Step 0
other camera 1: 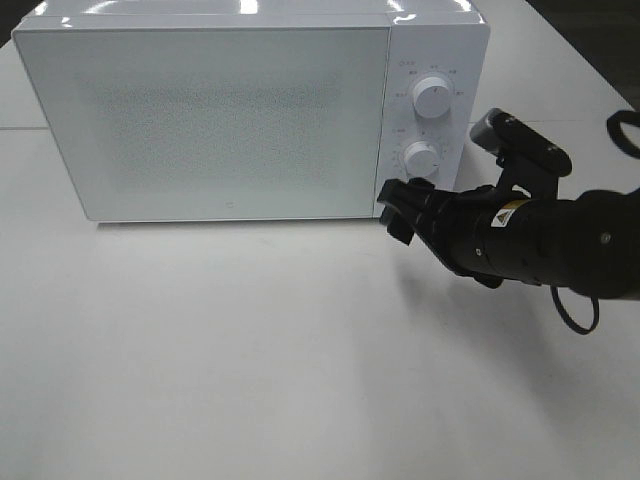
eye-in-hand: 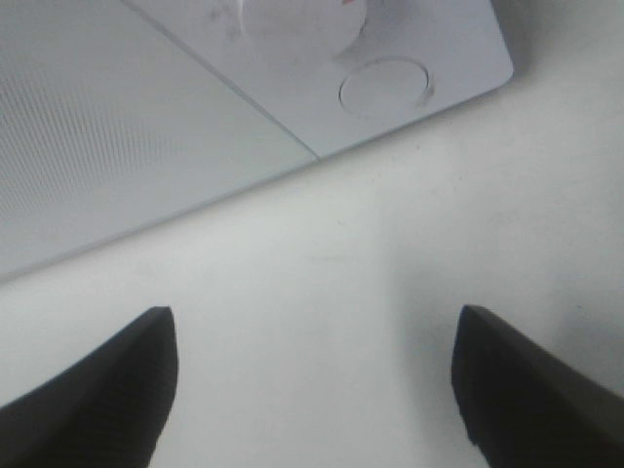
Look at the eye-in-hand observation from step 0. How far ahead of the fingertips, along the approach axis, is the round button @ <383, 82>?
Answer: 8.7 centimetres
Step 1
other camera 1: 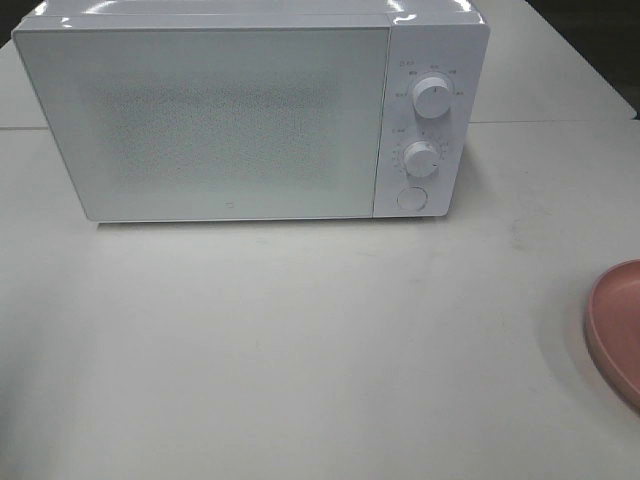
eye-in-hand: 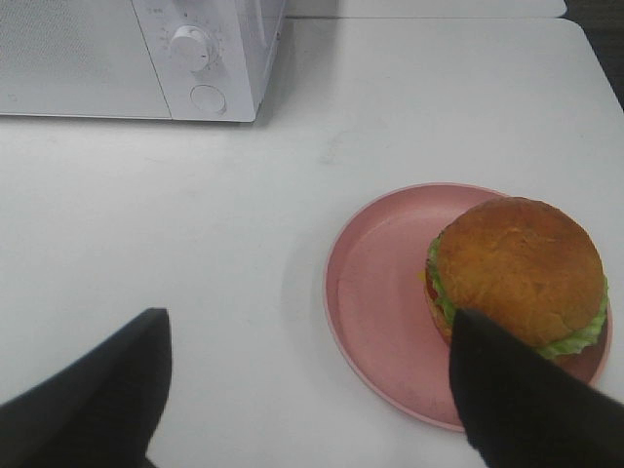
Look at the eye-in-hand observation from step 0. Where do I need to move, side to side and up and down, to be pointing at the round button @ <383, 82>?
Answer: right: 2.9 centimetres, up: 5.3 centimetres
